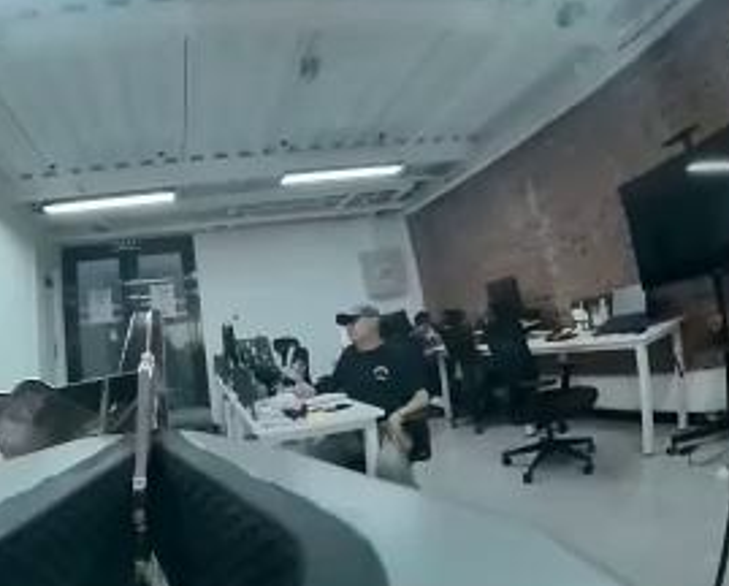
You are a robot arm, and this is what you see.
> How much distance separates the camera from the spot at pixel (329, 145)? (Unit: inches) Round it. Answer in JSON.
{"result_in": 159}
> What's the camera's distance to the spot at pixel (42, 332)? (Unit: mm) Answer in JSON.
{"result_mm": 3514}
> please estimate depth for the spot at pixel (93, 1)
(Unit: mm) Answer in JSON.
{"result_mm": 1382}
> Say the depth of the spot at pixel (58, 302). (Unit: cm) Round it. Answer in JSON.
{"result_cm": 389}
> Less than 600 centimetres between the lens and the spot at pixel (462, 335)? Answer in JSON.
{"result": true}
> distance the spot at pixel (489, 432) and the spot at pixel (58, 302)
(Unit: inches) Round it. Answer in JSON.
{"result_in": 187}
